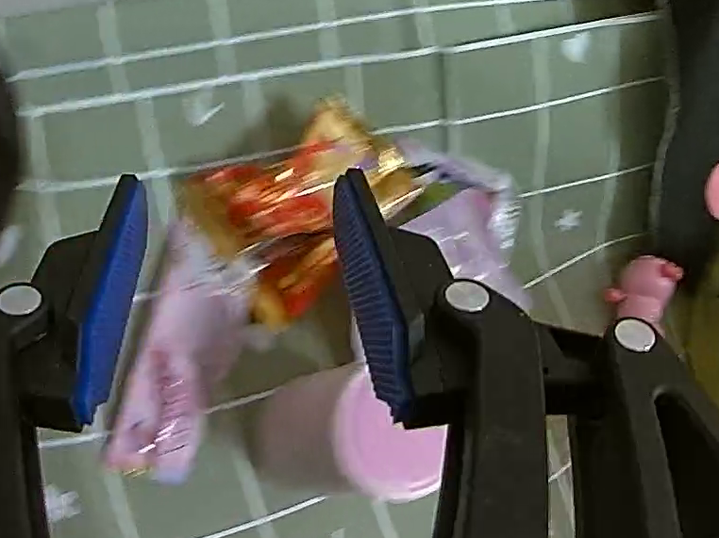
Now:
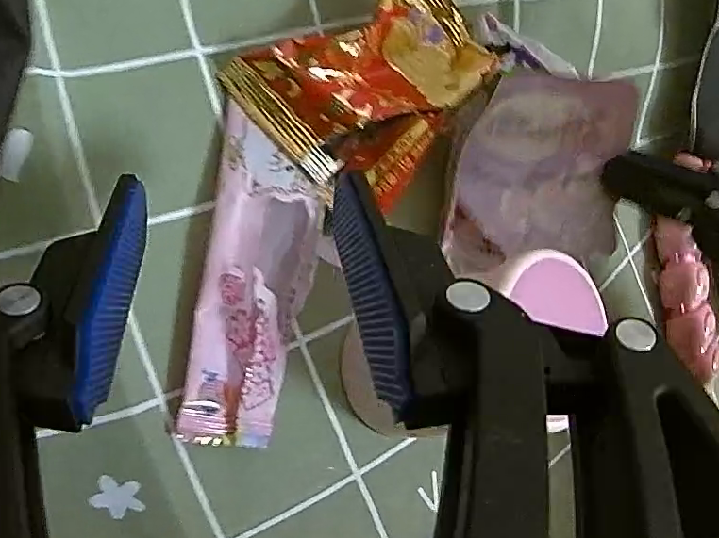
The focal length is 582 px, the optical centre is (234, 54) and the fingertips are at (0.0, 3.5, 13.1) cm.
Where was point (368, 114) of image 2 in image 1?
[291, 228]
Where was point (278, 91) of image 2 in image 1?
[216, 209]
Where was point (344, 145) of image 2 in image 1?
[270, 251]
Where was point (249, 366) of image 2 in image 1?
[173, 419]
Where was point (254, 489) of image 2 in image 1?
[171, 515]
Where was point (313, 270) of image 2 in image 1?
[236, 351]
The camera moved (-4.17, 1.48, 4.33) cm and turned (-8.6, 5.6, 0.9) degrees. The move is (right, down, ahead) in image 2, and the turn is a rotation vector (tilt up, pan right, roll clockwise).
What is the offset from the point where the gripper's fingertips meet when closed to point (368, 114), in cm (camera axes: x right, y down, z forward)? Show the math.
In image 1: (291, 228)
Lens distortion: small
Without the rotation = (291, 228) rotated by (8.6, -5.6, -0.9) degrees = (235, 135)
Shift in x = 235 - 368 = -133 px
Pixels from centre = 235 - 234 = 1 px
Depth = (focal length * move right - pixels from centre * move ahead) / shift = (582 * (-4.17) - 1 * 4.33) / (-133) = (-2426.94 - 4.33) / (-133) = -2431.27 / (-133) = 18.3 cm
Right of the camera = (x - centre x) * depth / focal length = (368 - 234) * 18.3 / 582 = 4.2 cm
Down from the camera = (y - centre y) * depth / focal length = (114 - 54) * 18.3 / 582 = 1.9 cm
Offset = (right, down, depth) - fingertips = (4.2, 1.9, 18.3) - (0.0, 3.5, 13.1) = (4.2, -1.6, 5.2) cm
Between the fingers? no
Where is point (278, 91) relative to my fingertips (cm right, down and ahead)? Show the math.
In image 1: (216, 209)
Lens distortion: small
Without the rotation = (216, 209) rotated by (8.6, -5.6, -0.9) degrees = (162, 120)
Shift in x = 162 - 278 = -116 px
Pixels from centre = 162 - 234 = -72 px
Depth = (focal length * move right - pixels from centre * move ahead) / shift = (582 * (-4.17) - (-72) * 4.33) / (-116) = (-2426.94 - (-311.76)) / (-116) = -2115.18 / (-116) = 18.2 cm
Right of the camera = (x - centre x) * depth / focal length = (278 - 234) * 18.2 / 582 = 1.4 cm
Down from the camera = (y - centre y) * depth / focal length = (91 - 54) * 18.2 / 582 = 1.2 cm
Offset = (right, down, depth) - fingertips = (1.4, 1.2, 18.2) - (0.0, 3.5, 13.1) = (1.4, -2.3, 5.1) cm
Between the fingers? no
